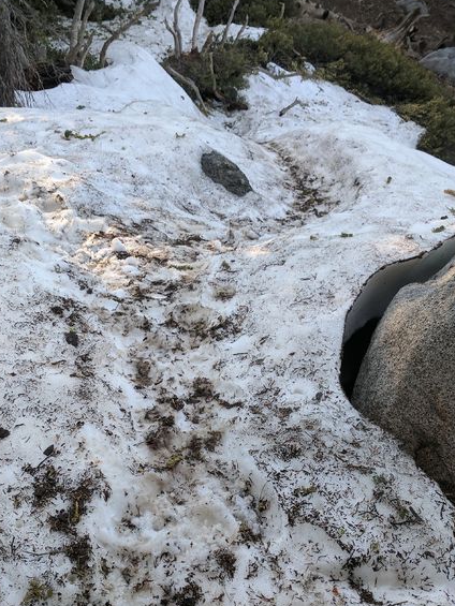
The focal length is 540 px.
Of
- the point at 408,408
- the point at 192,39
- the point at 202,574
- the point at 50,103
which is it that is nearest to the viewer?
the point at 202,574

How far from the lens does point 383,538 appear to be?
3.24 m

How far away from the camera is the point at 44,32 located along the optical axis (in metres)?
9.29

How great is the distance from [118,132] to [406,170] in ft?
14.3

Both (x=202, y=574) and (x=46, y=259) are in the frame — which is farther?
(x=46, y=259)

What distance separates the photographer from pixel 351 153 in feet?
29.0

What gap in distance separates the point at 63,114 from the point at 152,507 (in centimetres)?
672

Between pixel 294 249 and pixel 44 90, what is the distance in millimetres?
6313

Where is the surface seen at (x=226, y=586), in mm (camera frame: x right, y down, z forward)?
(-4, 1611, 3061)

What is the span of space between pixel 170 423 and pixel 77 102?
745 centimetres

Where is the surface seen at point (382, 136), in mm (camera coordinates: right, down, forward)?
(3003, -3225, 10470)

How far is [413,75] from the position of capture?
14292 millimetres

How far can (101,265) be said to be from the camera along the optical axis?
5395mm

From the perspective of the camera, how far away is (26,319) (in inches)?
174

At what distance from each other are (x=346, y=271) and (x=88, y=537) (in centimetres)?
334

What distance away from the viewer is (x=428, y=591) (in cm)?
302

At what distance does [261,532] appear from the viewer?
3335 millimetres

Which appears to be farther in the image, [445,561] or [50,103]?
[50,103]

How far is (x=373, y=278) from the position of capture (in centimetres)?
502

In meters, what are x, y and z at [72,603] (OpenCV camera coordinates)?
(-0.83, 1.61, 2.87)

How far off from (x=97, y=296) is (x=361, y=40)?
13.5 m

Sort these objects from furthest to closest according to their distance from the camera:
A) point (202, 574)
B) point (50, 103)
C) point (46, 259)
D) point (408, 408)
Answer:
point (50, 103), point (46, 259), point (408, 408), point (202, 574)

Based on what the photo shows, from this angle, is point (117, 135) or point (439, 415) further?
point (117, 135)
